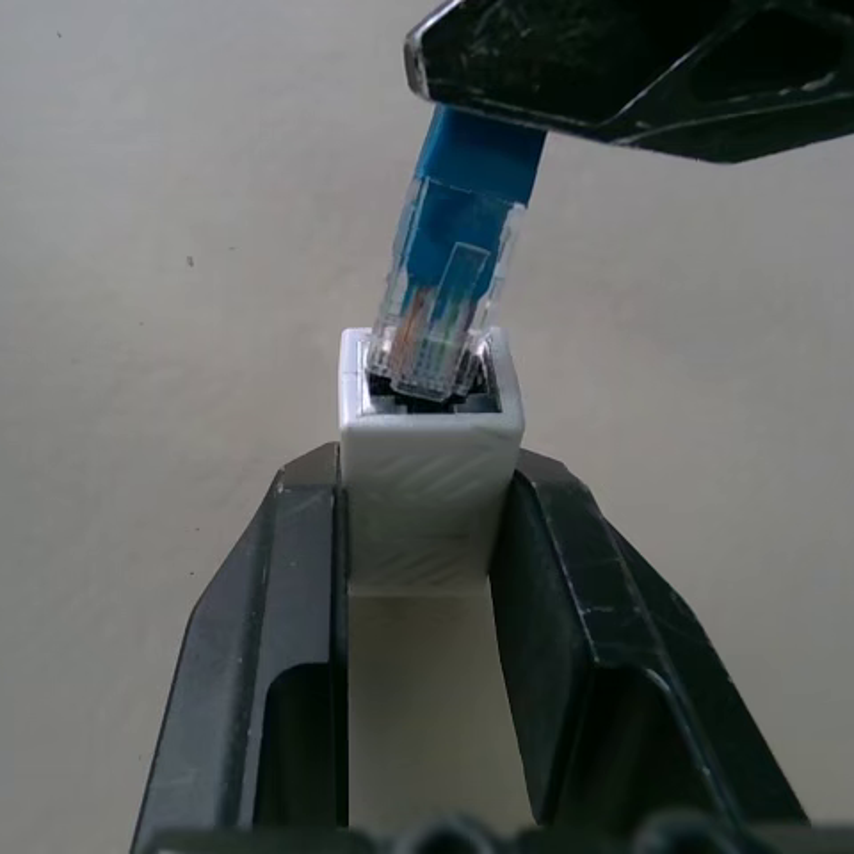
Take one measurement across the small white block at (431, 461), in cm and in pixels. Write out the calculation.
Physical span ≈ 2.0 cm
Endpoints: (341, 463), (515, 460)
Span in the image = √((515 − 341)² + (463 − 460)²) = 174 px
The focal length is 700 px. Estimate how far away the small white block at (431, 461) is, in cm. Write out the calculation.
Depth = focal length × physical span / span in the image = 700 × 2.0 / 174 = 8.0 cm
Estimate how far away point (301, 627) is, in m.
0.064
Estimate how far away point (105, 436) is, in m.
0.111
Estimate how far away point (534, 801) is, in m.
0.071
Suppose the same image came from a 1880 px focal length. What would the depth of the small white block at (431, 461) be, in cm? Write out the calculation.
Depth = focal length × physical span / span in the image = 1880 × 2.0 / 174 = 21.6 cm
